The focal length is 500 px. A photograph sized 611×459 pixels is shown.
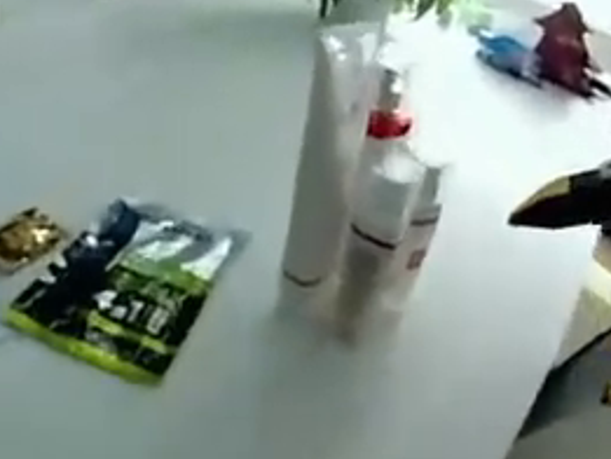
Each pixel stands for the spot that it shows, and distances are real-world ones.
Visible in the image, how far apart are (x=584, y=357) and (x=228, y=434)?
0.261 m

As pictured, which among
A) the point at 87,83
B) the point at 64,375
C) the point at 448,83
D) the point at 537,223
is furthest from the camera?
the point at 448,83

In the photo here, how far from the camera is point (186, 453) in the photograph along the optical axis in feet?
0.774

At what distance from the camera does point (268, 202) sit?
0.432 metres

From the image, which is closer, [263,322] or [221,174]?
[263,322]

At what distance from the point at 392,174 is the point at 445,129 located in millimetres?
436

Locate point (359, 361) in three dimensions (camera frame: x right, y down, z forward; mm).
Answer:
(36, 82, 308)

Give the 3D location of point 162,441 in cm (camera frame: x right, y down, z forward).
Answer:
(-7.3, 11.2, 23.8)

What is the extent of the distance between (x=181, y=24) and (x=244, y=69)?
0.301m

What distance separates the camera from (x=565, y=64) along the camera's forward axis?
102.9 cm

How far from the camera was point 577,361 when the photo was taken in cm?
32.2

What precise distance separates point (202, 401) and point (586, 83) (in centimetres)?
123.3

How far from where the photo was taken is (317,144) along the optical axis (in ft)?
0.820

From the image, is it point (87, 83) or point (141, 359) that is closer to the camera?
point (141, 359)

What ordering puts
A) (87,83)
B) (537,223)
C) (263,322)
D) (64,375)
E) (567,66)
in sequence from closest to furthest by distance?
1. (64,375)
2. (537,223)
3. (263,322)
4. (87,83)
5. (567,66)

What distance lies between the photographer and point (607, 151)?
78.2 cm

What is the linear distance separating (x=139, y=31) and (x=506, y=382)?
2.764 ft

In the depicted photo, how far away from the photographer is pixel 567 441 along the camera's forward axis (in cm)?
28.3

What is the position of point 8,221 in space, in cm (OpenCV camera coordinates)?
(-24.2, -1.2, 35.7)

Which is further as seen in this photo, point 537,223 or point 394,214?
point 537,223

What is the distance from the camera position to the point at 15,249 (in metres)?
0.332

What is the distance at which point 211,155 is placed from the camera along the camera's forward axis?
48.5 cm

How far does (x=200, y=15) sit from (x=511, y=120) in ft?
2.180
